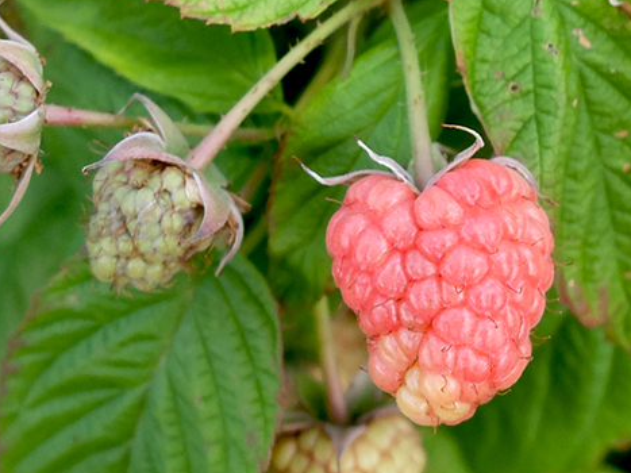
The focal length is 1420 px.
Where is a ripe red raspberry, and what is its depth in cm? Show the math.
Pixel: (443, 284)
Edge pixels: (441, 173), (446, 422)
Span in the image = √((446 − 441)² + (422 − 173)²) = 249 px
Real span ≈ 2.0 cm
Depth = focal length × real span / span in the image = 1420 × 2.0 / 249 = 11.4 cm
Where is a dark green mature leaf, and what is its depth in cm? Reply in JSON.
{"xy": [576, 108], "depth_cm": 12.7}
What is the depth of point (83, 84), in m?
0.148
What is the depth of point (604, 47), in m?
0.125
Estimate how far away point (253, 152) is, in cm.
14.0
